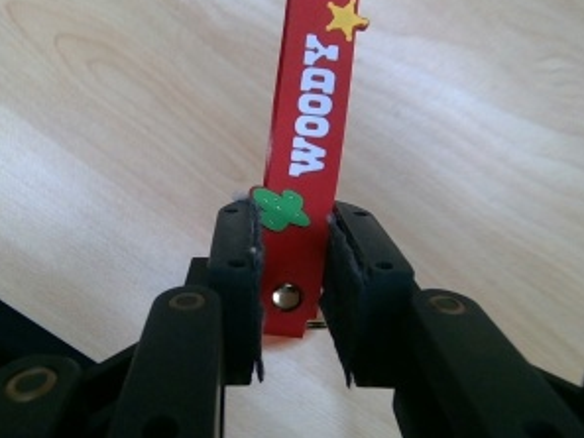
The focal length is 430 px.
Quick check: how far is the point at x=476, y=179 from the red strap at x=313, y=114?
190 mm.

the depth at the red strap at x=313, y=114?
88 mm.

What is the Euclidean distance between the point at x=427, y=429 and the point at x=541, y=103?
239 mm.

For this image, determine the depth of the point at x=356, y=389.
258 mm.

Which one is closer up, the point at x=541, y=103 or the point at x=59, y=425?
The point at x=59, y=425.

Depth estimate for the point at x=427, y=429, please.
68 mm.

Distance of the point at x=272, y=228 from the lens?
93 mm.

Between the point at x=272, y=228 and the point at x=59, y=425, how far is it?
55 mm.

